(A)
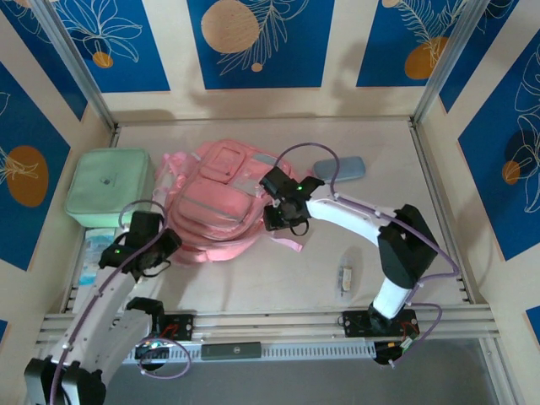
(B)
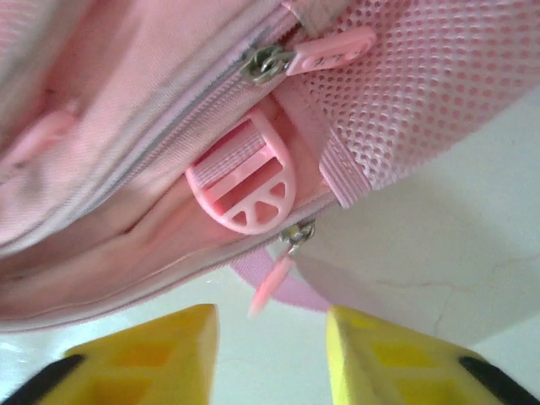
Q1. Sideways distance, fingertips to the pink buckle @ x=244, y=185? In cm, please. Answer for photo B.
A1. 0.9 cm to the left.

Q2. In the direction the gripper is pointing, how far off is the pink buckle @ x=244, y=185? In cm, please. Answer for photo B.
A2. 2.9 cm.

